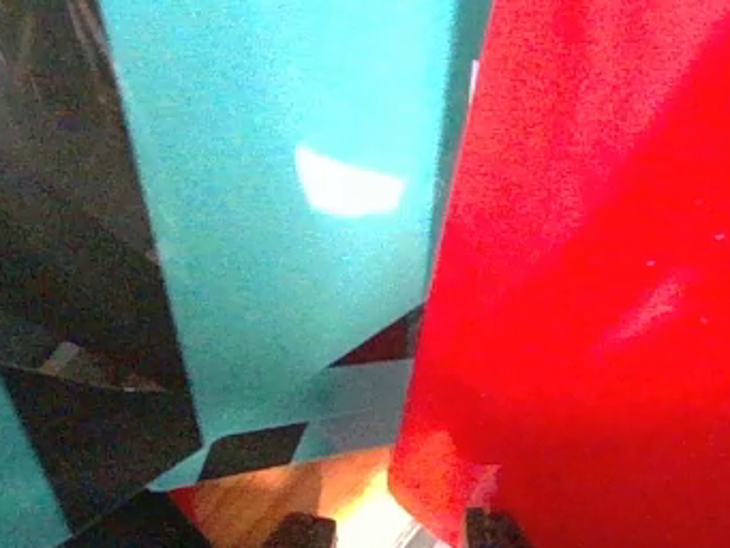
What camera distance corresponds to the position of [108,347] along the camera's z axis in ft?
0.209

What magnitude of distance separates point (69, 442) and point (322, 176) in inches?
1.13

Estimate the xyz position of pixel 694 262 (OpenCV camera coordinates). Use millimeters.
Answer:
(27, -1, 67)

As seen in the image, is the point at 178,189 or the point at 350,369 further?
the point at 350,369

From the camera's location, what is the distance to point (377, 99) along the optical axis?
0.067 metres

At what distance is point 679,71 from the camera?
60mm

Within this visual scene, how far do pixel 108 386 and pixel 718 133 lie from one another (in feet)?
0.165

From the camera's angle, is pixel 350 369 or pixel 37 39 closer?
pixel 37 39

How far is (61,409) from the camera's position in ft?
0.210

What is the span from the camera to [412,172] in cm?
7.4

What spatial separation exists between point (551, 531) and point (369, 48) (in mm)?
56

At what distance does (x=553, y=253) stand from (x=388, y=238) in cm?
1.5

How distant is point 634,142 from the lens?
0.065 m

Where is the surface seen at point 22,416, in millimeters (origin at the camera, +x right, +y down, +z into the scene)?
(-25, 10, 62)

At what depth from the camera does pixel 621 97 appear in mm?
63

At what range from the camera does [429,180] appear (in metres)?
0.076

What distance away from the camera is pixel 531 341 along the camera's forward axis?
0.260 ft

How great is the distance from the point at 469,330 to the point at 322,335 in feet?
0.050

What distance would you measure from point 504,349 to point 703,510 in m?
0.024

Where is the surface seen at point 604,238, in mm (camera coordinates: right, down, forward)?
(20, -3, 70)

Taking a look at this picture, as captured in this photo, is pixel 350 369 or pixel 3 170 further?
pixel 350 369
